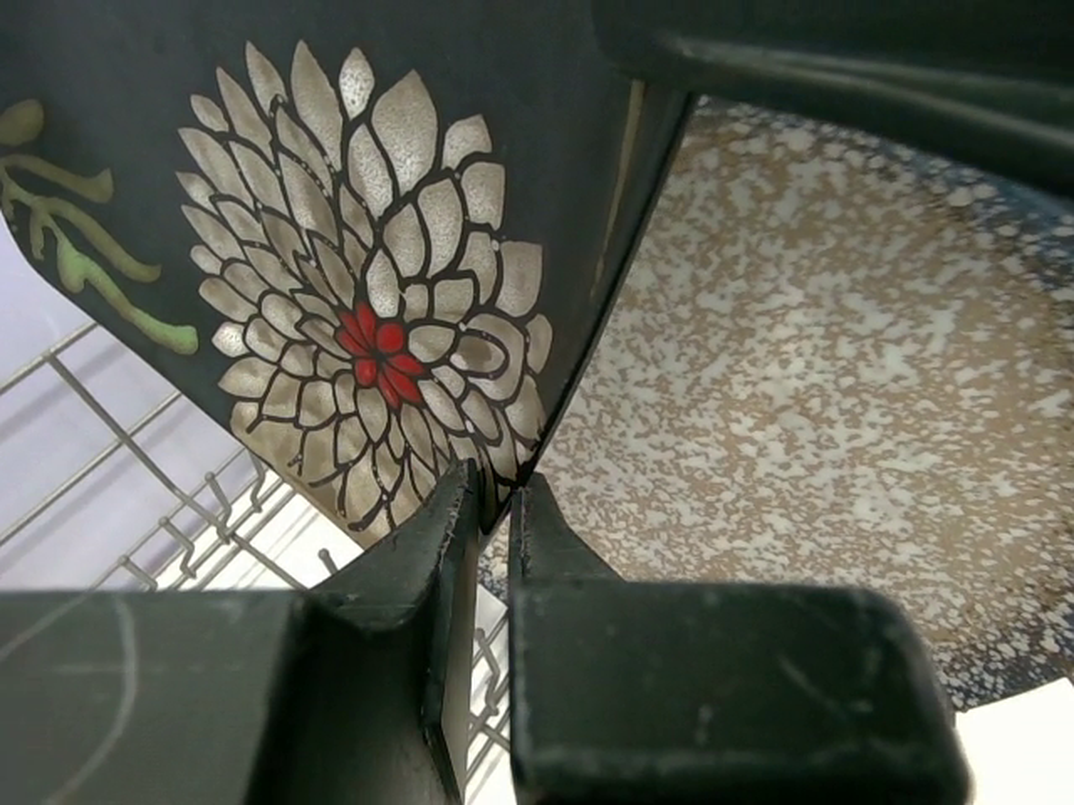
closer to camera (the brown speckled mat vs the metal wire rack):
The brown speckled mat
